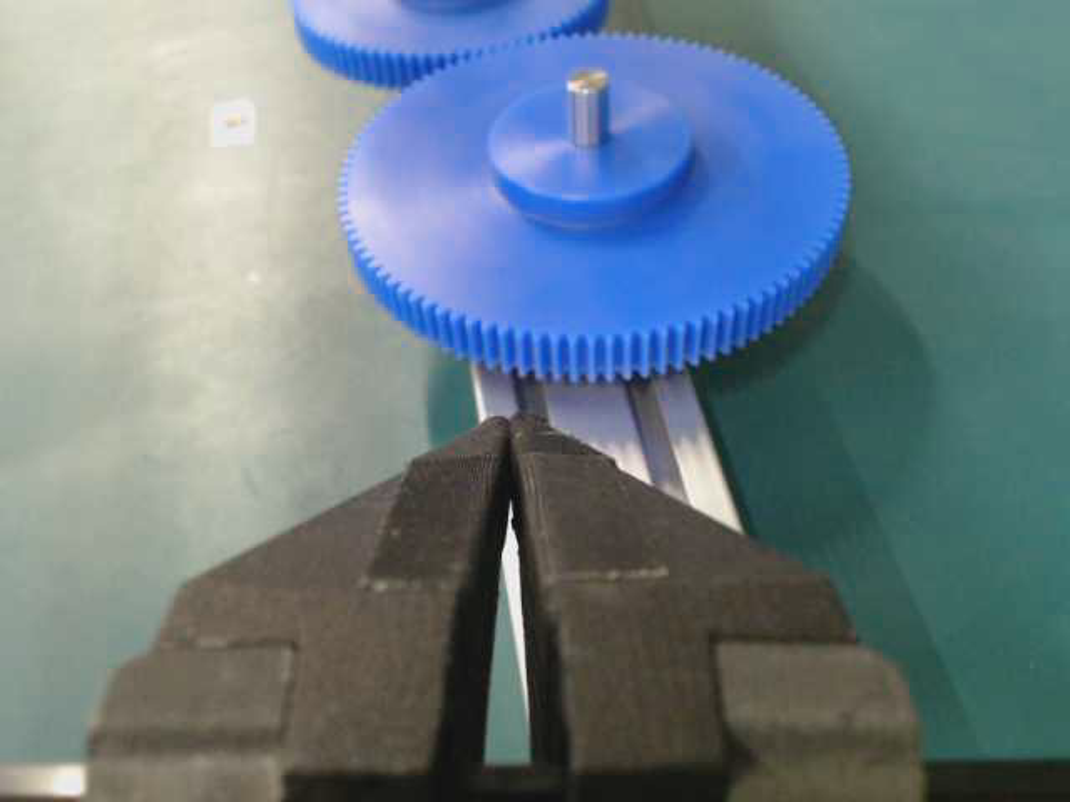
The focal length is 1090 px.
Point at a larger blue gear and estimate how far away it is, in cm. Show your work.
Pixel: (662, 291)
Opposite edges: (344, 220), (848, 195)
Size in the image = √((848 − 344)² + (220 − 195)²) = 505 px
Actual size ≈ 14.3 cm
Distance = focal length × actual size ÷ size in the image = 1090 × 14.3 ÷ 505 = 30.9 cm
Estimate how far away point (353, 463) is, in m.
0.318
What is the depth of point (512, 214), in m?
0.308
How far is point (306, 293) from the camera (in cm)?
37.1
